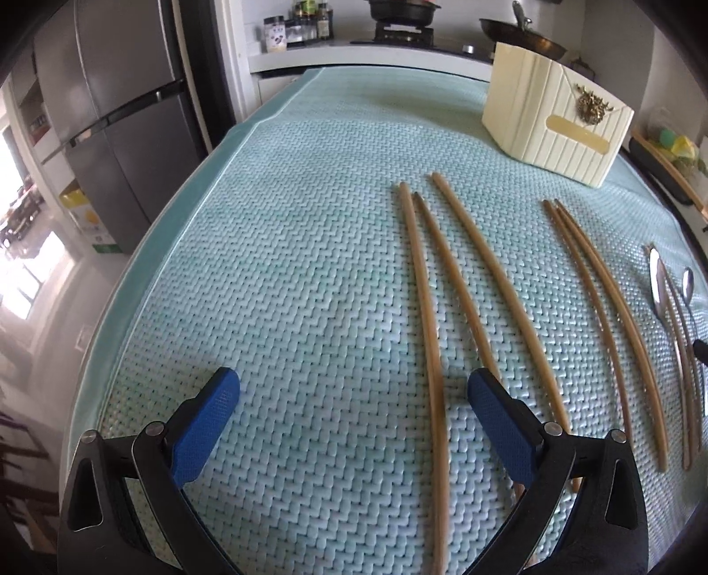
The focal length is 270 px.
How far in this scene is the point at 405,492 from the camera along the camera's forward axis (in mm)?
84

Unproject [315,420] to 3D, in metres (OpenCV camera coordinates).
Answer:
(-0.015, 0.052, 0.102)

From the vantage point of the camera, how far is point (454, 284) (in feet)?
0.454

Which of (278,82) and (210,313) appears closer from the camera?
(210,313)

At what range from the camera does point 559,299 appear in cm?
13.2

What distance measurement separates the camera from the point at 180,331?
12.4cm

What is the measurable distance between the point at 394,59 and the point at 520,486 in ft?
2.418

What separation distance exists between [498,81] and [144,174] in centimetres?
105.5

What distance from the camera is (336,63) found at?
48.4cm

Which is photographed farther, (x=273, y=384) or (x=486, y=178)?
(x=486, y=178)

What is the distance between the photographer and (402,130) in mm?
240

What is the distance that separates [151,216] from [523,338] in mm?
1246

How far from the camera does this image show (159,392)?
104 mm

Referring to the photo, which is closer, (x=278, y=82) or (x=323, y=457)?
(x=323, y=457)

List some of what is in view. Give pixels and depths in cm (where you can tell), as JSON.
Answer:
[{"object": "grey fridge", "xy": [110, 114]}, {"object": "teal woven mat", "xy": [286, 288], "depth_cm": 13.9}, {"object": "cream ribbed utensil holder", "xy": [556, 128], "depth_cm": 18.0}]

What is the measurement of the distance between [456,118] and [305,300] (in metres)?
0.319

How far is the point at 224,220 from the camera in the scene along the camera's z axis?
172 millimetres

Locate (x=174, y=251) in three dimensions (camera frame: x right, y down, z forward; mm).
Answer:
(-122, -29, 157)
